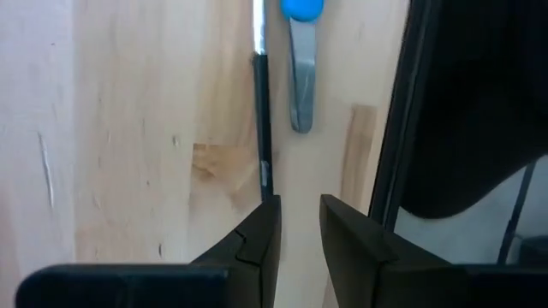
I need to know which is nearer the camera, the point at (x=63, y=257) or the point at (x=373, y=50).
the point at (x=63, y=257)
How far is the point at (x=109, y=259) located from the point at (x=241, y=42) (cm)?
10.9 centimetres
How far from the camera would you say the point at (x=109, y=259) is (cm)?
11.9 centimetres
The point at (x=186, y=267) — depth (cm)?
3.5 centimetres
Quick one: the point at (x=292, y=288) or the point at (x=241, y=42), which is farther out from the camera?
the point at (x=292, y=288)
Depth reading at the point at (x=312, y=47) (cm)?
12.1 centimetres
